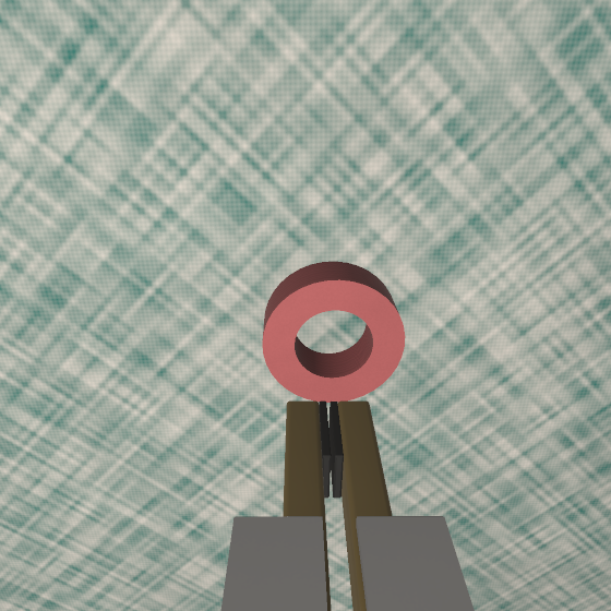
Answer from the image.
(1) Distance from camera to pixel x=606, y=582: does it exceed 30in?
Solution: no
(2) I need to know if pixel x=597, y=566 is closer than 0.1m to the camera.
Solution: no
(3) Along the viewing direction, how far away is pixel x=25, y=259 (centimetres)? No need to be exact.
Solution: approximately 20cm
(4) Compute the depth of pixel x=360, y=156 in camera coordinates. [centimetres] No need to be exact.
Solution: approximately 19cm
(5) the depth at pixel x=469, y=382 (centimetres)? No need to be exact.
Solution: approximately 24cm
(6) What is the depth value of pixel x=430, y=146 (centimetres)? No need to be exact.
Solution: approximately 19cm
